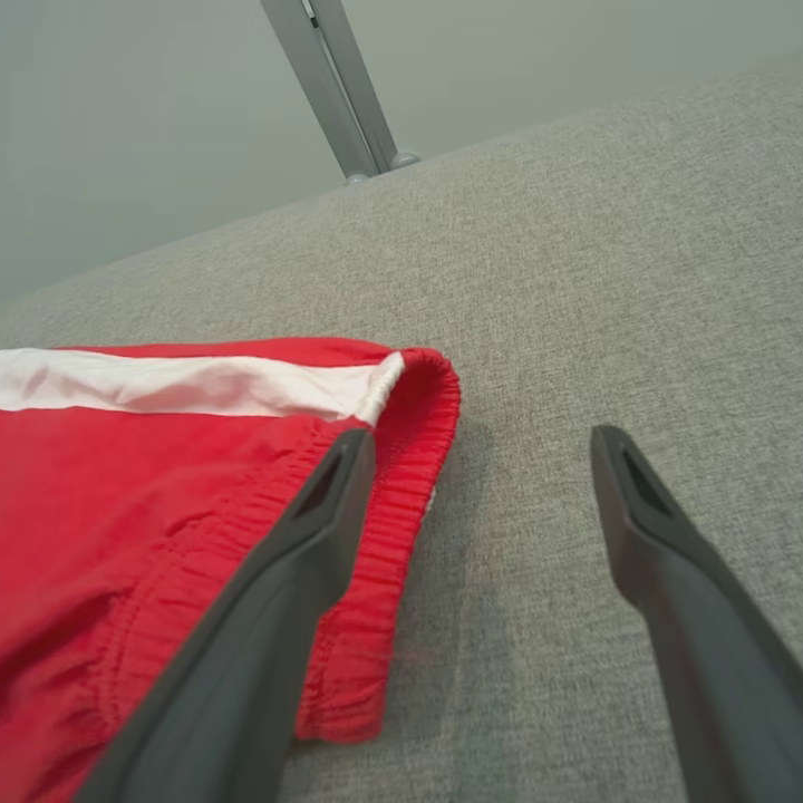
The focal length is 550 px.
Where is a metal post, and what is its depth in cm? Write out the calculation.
Position in the image: (328, 78)
Opposite edges: (305, 95), (365, 68)
Size in the image = sqrt((365 - 305)**2 + (95 - 68)**2) = 66 px
Physical size ~ 6.7 cm
Depth = focal length * physical size / size in the image = 550 * 6.7 / 66 = 55.8 cm
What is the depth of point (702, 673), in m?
0.063
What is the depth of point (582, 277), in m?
0.203
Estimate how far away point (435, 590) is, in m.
0.142
